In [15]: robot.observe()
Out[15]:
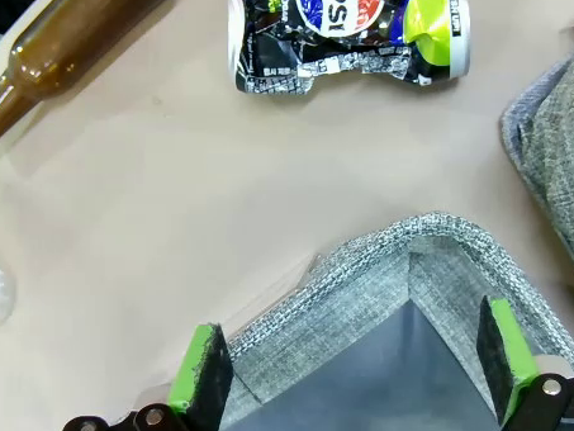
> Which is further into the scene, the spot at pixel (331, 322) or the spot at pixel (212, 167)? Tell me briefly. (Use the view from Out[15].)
the spot at pixel (212, 167)
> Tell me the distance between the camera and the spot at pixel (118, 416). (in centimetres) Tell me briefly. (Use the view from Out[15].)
Approximately 27.4 centimetres.
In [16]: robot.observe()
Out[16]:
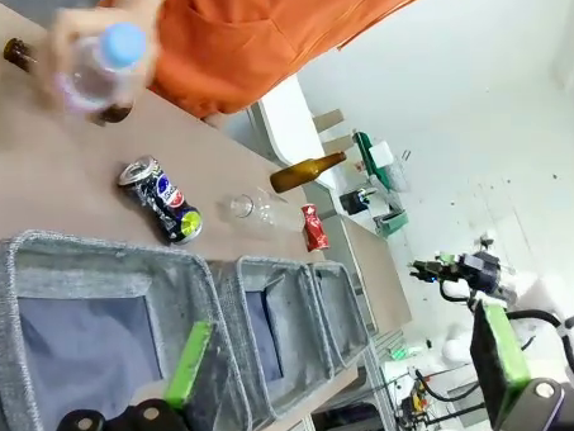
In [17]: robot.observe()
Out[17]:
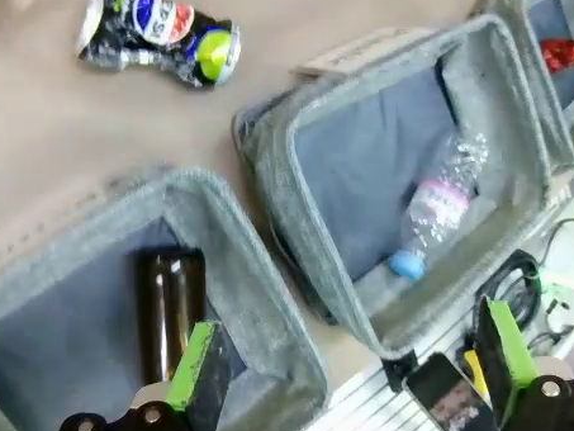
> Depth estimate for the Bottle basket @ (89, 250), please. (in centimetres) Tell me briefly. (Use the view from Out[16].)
Depth: 38.2 centimetres.
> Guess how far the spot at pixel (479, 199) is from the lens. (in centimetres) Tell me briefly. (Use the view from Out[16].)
Roughly 380.7 centimetres.
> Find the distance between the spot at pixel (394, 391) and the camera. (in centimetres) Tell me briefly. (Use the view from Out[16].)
I'd say 201.9 centimetres.
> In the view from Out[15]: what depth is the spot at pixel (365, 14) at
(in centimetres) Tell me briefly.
Looks like 21.1 centimetres.
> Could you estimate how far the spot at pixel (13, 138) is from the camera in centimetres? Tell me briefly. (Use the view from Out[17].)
Somewhere near 31.4 centimetres.
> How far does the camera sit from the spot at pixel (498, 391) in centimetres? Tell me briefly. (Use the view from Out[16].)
It's 10.4 centimetres away.
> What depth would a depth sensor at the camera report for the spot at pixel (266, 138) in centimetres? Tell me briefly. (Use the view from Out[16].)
The depth is 132.1 centimetres.
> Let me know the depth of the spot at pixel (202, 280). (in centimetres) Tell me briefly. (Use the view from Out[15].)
26.5 centimetres from the camera.
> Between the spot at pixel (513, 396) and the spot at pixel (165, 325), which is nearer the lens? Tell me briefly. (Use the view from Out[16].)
That would be the spot at pixel (513, 396).
